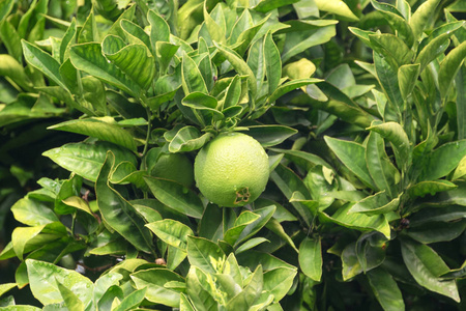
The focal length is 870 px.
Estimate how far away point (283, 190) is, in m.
0.79
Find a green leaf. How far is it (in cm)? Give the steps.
Pixel: (120, 209)
Endpoints: (100, 170), (146, 252)
Apparent size = sqrt((146 - 100)^2 + (252 - 170)^2) = 94 px
Actual size ≈ 8.2 cm
Depth = focal length * actual size / apparent size = 870 * 8.2 / 94 = 75.9 cm
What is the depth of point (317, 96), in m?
0.82
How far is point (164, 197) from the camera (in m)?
0.75
